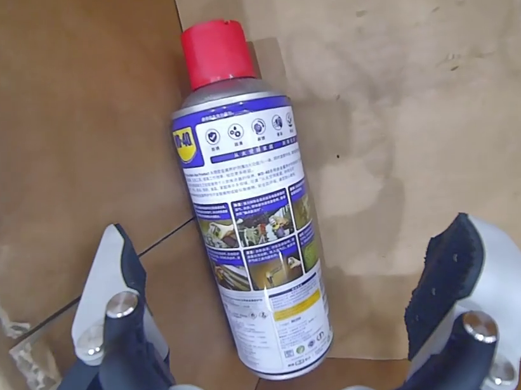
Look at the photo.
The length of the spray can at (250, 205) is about 19.3 cm.
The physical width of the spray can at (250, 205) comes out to 6.1 cm.
